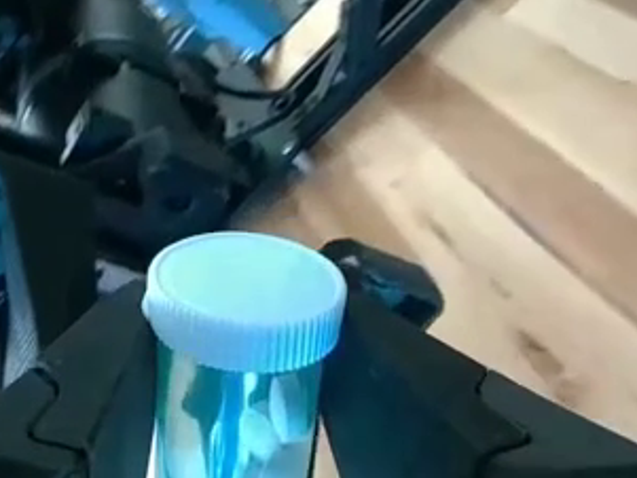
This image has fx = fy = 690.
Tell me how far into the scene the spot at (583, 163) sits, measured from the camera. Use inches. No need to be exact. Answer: 16 in
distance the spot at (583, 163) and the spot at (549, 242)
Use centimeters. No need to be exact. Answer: 5 cm
